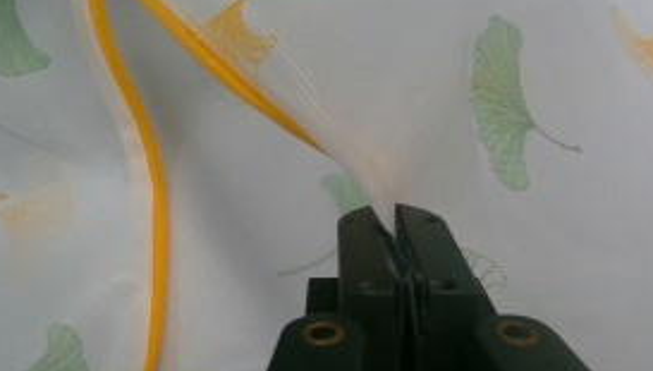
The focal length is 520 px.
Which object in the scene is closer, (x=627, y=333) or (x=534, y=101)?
(x=627, y=333)

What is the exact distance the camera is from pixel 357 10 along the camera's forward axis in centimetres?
25.0

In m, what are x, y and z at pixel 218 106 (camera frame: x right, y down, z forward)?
(-0.050, -0.037, 0.250)

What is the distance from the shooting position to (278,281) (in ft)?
0.699

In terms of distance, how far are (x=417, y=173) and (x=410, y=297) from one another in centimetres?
15.2

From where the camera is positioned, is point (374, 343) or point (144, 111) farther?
point (144, 111)

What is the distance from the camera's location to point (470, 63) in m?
0.256

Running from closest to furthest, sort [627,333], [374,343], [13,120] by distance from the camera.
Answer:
[374,343], [627,333], [13,120]

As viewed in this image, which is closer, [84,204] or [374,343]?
[374,343]

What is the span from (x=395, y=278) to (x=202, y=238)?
0.500 ft

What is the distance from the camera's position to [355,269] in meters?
0.087

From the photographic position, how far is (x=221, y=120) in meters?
0.249

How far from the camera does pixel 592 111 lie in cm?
24.9

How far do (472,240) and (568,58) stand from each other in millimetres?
113

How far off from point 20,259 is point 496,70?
0.232 metres

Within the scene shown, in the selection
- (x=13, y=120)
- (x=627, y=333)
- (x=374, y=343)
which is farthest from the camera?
(x=13, y=120)

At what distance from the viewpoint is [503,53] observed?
0.853ft

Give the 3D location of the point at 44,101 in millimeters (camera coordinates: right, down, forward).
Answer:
(-121, -36, 230)

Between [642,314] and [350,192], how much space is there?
5.16 inches

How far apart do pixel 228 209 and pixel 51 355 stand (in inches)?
3.48

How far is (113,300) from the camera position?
0.683ft

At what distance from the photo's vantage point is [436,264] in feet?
0.279

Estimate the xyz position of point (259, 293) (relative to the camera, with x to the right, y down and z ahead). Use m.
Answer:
(-0.027, 0.044, 0.211)
